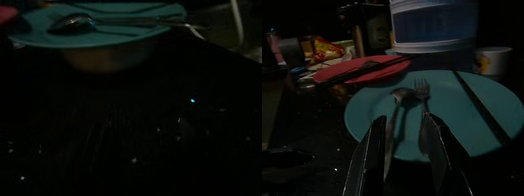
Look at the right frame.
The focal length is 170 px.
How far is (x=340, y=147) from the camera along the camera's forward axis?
240 millimetres

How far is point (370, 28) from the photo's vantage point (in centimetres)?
67.3

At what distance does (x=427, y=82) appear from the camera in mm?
291

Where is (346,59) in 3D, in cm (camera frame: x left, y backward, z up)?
(19.3, -68.6, 14.8)

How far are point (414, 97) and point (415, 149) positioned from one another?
0.383ft

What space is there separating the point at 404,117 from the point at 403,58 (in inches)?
8.86

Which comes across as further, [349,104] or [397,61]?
[397,61]

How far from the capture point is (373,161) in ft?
0.227

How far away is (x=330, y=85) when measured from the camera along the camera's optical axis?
0.268m

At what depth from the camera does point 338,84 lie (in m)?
0.278

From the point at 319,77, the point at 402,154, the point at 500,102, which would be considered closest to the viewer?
the point at 402,154

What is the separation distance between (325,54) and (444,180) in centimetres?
77.2

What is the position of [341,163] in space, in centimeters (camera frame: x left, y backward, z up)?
(6.6, -21.2, -8.8)

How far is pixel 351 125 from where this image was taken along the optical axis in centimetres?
19.5

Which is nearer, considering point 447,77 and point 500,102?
point 500,102

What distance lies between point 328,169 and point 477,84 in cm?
23.3

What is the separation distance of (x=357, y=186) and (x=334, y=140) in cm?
21.1

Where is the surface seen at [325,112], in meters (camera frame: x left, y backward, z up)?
(0.134, -0.328, -0.034)

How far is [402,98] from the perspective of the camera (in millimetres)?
240

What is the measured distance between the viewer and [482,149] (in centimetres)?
13.5

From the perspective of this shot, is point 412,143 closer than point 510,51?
Yes

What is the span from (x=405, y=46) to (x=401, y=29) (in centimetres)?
5.6

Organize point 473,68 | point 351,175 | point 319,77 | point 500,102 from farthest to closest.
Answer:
point 473,68 > point 319,77 > point 500,102 > point 351,175
